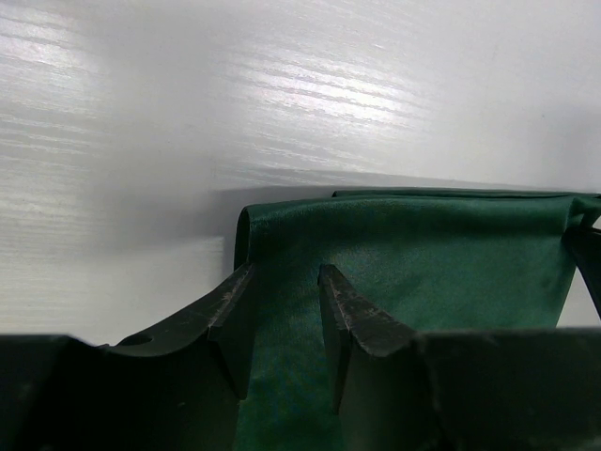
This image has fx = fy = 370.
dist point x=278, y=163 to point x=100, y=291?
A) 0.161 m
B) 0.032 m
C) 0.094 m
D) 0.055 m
C
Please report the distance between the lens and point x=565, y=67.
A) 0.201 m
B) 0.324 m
A
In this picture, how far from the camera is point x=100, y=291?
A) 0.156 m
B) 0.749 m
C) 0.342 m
A
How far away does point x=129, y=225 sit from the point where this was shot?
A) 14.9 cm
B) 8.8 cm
A
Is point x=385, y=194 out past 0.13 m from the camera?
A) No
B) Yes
B
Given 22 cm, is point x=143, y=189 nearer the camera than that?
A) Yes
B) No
A
